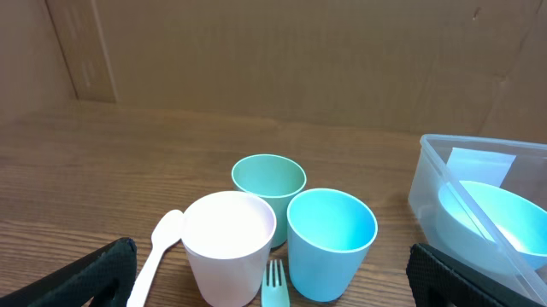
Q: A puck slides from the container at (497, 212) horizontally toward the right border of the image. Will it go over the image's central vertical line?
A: No.
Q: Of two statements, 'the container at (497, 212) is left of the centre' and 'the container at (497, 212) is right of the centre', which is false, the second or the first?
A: The first.
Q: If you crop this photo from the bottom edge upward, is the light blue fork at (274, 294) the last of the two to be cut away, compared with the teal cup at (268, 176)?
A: No.
